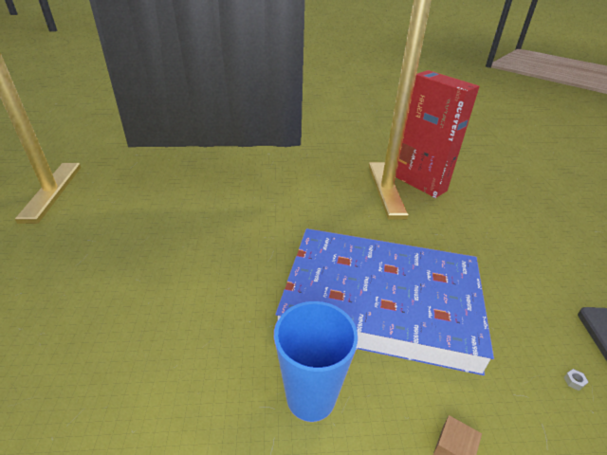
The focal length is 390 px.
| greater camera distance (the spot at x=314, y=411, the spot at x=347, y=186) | The spot at x=347, y=186. |
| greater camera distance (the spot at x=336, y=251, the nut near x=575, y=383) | The spot at x=336, y=251. |
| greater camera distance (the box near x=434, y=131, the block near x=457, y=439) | The box. |
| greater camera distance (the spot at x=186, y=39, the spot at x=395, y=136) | The spot at x=395, y=136. |
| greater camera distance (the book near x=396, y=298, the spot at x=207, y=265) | The spot at x=207, y=265. |
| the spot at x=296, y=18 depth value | 479 millimeters. |
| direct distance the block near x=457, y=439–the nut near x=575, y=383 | 152 millimeters. |
